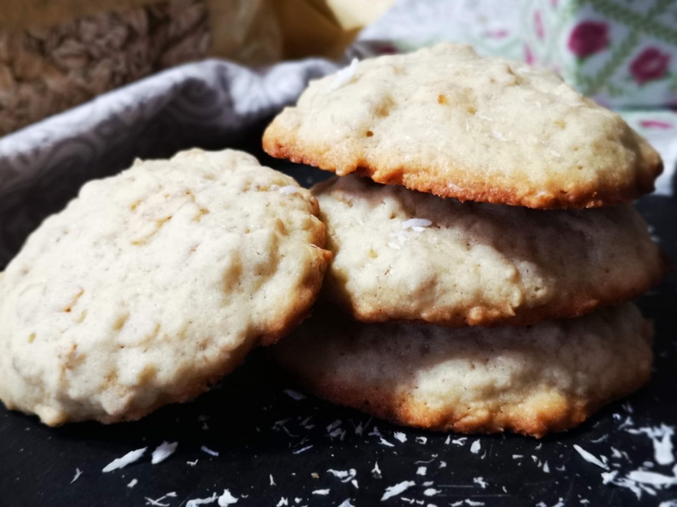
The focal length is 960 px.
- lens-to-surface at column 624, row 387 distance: 17.6 cm
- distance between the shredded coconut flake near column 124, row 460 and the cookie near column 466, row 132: 8.0 cm
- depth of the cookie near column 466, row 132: 16.2 cm
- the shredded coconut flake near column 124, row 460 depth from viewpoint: 16.3 cm
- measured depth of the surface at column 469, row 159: 15.8 cm
